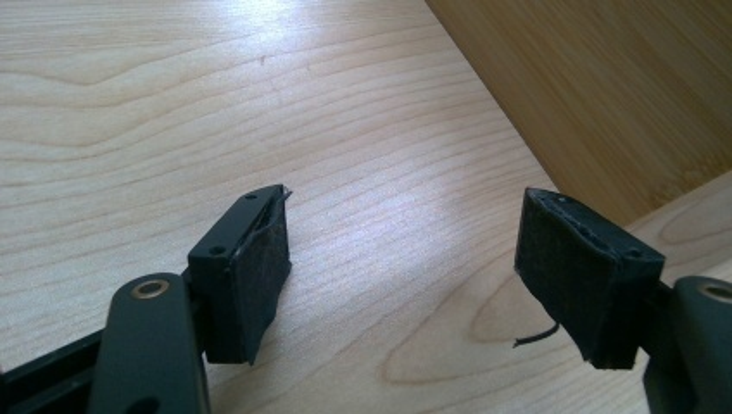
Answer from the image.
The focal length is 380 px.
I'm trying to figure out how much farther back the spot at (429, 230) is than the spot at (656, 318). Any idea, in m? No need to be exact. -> 0.06 m
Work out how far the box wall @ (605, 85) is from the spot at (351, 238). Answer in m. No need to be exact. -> 0.09 m
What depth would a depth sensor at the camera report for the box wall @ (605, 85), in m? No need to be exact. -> 0.12 m
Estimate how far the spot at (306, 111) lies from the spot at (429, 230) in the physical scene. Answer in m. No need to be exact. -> 0.06 m
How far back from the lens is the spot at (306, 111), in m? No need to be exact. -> 0.13 m
